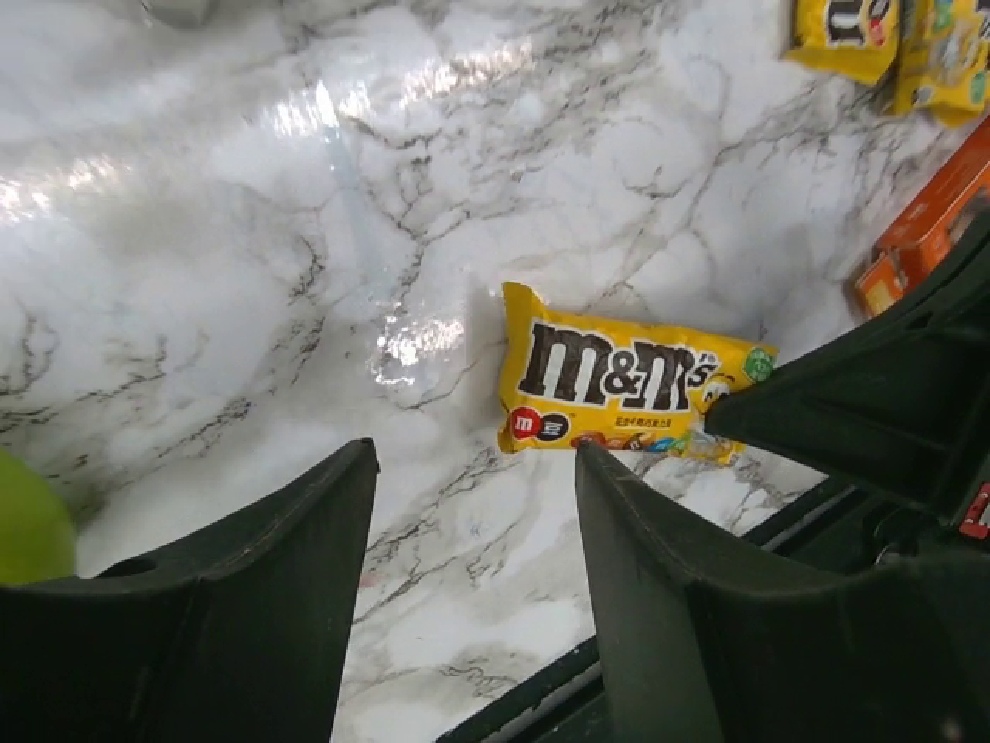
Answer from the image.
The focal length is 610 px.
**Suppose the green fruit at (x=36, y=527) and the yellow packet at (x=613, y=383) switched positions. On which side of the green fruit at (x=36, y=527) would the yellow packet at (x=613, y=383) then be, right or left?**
left

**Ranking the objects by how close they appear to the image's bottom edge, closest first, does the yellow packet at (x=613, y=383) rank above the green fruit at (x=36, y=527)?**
no

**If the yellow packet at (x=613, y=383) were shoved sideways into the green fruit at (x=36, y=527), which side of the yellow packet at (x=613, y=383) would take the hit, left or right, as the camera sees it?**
left

